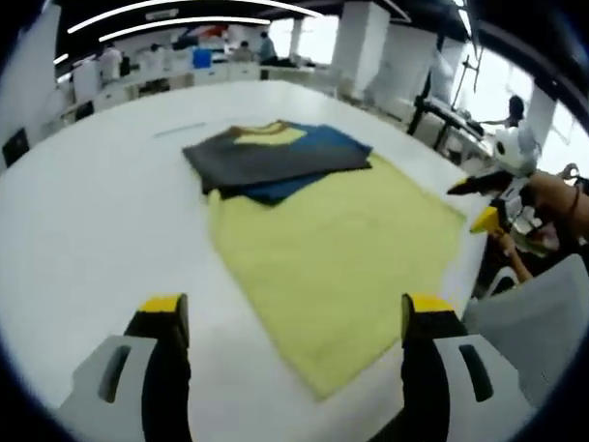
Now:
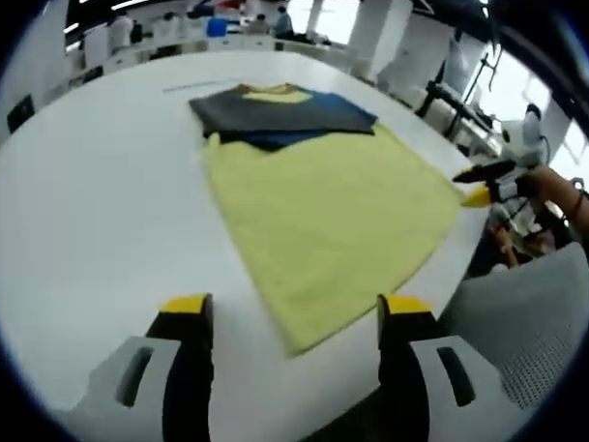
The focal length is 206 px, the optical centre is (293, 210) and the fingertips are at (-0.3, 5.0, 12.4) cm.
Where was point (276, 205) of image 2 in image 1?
[285, 265]
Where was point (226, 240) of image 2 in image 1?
[242, 306]
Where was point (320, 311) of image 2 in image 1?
[339, 360]
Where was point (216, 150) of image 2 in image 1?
[217, 209]
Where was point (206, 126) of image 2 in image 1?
[204, 182]
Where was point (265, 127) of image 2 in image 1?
[263, 177]
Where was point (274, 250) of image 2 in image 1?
[289, 311]
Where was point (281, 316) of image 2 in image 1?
[304, 369]
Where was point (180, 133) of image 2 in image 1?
[177, 187]
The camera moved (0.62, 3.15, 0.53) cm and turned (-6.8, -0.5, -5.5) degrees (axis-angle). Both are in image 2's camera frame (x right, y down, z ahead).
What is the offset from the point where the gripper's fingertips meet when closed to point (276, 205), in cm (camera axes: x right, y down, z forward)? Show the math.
Same point in image 1: (285, 265)
Lens distortion: small
With the camera's turn undone = (285, 265) rotated by (6.8, 0.5, 5.5) degrees = (283, 239)
Shift in y = 239 - 205 = 34 px
Pixels from centre = 239 - 210 = 29 px
Depth = (focal length × move down - pixels from centre × move ahead) / shift = (206 × 3.15 - 29 × 0.53) / 34 = (648.9 - 15.37) / 34 = 633.53 / 34 = 18.6 cm
Right of the camera = (x - centre x) × depth / focal length = (276 - 293) × 18.6 / 206 = -1.5 cm
Down from the camera = (y - centre y) × depth / focal length = (205 - 210) × 18.6 / 206 = -0.5 cm
From the fingertips = (right, down, depth) - fingertips = (-1.5, -0.5, 18.6) - (-0.3, 5.0, 12.4) = (-1.2, -5.5, 6.2) cm
Between the fingers? no
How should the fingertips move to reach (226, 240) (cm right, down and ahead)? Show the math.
Same point in image 1: (242, 306)
Lens distortion: too large to triangulate
Depth ≈ 15.2 cm
Right of the camera ≈ -5.1 cm
Down from the camera ≈ 2.3 cm
From the fingertips = (right, down, depth) - fingertips = (-5.1, 2.3, 15.2) - (-0.3, 5.0, 12.4) = (-4.8, -2.7, 2.8) cm
Between the fingers? no
